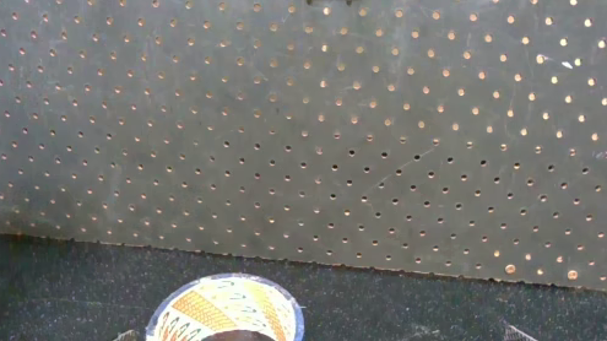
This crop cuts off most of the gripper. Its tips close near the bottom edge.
**What forward advance puts the fingertips level with the tape roll seen at [226, 302]?
1. 0.140m
2. 0.066m**
1.

**tcp to the pegboard seen at [429, 130] along the approach axis, how far
1. 0.225m
2. 0.348m**
1.

**The tape roll seen at [226, 302] on the left side of the tool?
1. Yes
2. No**
1.

**By how much, and which way, is the pegboard seen at [429, 130] off to the side of the gripper?
1. right: 0.078m
2. left: 0.078m**
1.

